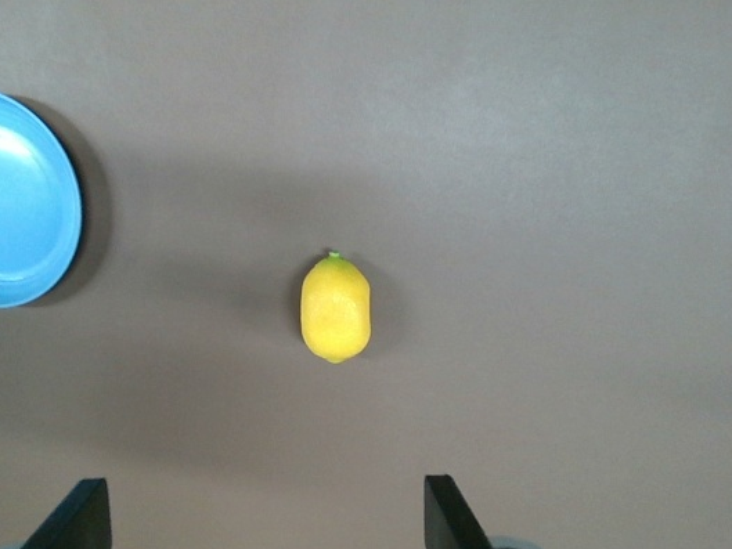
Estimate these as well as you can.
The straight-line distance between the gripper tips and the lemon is 26.2 cm.
